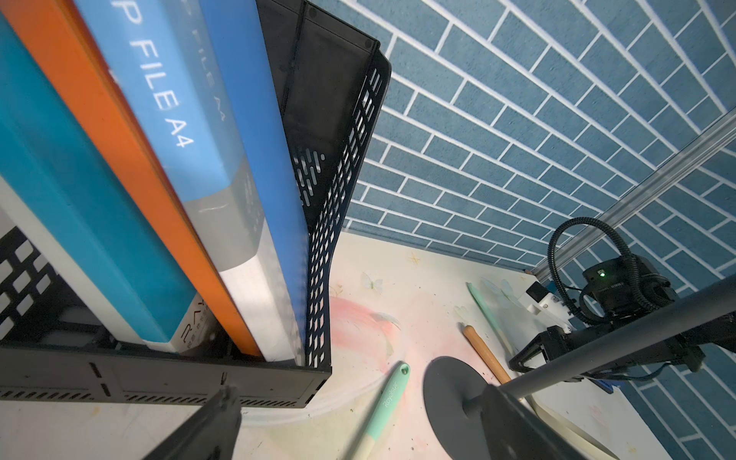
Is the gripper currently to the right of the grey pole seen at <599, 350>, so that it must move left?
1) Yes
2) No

2) No

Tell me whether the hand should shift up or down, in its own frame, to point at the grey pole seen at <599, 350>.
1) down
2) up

1) down

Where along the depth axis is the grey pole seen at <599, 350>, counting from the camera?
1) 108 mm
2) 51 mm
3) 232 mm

3) 232 mm

